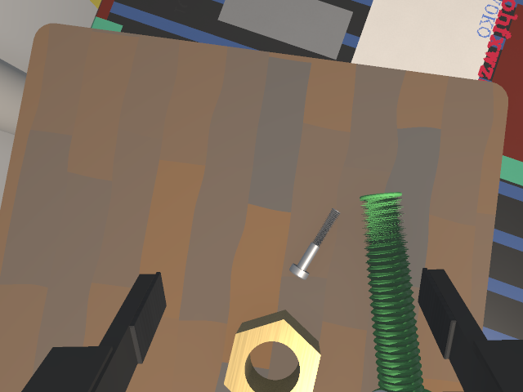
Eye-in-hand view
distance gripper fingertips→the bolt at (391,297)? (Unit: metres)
Approx. 0.058 metres
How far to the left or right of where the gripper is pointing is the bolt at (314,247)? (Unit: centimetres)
1.1 centimetres to the right
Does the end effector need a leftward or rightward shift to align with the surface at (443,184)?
Right
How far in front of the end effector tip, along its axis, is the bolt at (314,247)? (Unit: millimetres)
Approx. 51 millimetres
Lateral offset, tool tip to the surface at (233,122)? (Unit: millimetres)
29 millimetres to the left
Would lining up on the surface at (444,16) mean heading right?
Yes
